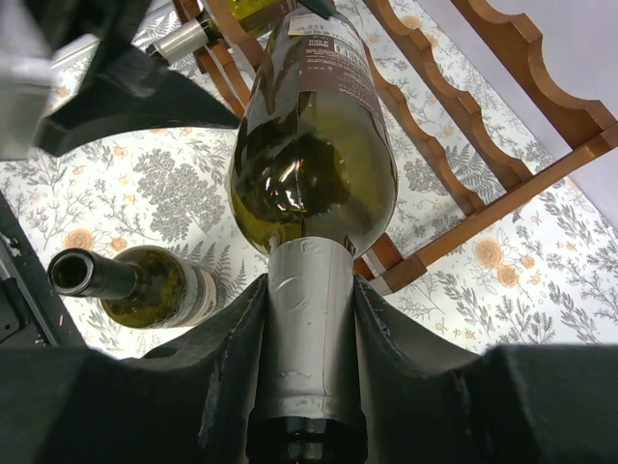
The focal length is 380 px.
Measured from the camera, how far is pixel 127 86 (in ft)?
0.670

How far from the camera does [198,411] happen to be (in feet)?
0.190

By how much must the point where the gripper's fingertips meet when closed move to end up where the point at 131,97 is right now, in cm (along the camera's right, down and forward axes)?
(-9.6, -9.4, 5.3)

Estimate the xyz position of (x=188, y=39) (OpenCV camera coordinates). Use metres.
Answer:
(-0.140, -0.223, 0.425)

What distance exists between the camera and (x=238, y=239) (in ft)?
1.739

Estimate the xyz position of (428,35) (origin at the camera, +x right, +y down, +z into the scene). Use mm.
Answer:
(189, -329, 614)

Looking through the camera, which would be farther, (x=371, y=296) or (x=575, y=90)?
(x=575, y=90)

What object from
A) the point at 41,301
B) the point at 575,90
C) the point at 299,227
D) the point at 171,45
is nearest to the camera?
the point at 299,227

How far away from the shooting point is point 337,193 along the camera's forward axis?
0.139 m

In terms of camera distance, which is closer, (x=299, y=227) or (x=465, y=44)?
(x=299, y=227)

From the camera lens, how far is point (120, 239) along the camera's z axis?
0.525m

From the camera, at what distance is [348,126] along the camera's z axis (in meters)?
0.147

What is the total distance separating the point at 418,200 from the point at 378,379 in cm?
49.5

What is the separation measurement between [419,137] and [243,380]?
0.512 meters

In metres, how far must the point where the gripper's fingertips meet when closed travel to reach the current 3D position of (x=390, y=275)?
0.113

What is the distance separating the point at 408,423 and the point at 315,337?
5.0cm

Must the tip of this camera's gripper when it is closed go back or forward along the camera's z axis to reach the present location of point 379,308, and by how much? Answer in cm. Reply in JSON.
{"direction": "back", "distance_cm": 4.5}

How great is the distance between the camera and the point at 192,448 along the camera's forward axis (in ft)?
0.205

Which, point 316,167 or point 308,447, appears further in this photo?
point 316,167

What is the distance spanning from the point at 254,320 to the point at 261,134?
0.076 m

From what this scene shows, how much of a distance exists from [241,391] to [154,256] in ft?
0.857

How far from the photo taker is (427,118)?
0.581 metres

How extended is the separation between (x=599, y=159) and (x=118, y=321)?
61.0 centimetres

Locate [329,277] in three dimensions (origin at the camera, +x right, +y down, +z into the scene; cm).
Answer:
(0.5, 1.3, 12.1)

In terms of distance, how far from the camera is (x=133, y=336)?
49.7 cm

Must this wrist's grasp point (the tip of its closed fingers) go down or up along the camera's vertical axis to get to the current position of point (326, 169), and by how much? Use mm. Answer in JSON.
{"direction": "up", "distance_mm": 44}

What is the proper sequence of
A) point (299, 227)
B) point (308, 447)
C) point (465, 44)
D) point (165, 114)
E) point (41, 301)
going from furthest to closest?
point (465, 44), point (41, 301), point (165, 114), point (299, 227), point (308, 447)
